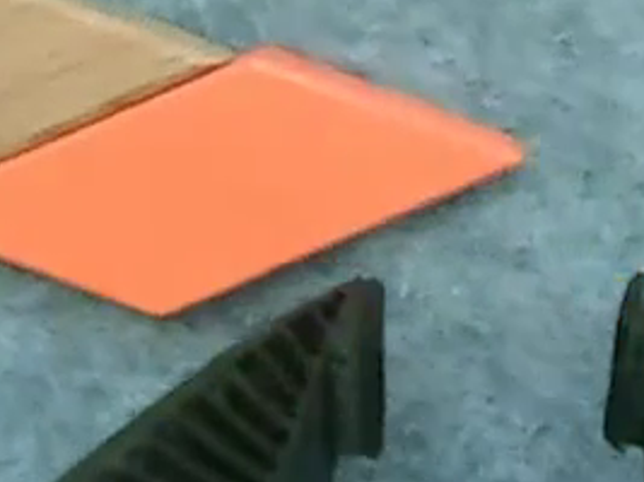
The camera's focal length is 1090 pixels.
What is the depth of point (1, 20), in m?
0.12
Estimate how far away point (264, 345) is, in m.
0.11
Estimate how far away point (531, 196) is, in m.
0.14
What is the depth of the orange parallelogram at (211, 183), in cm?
12.7
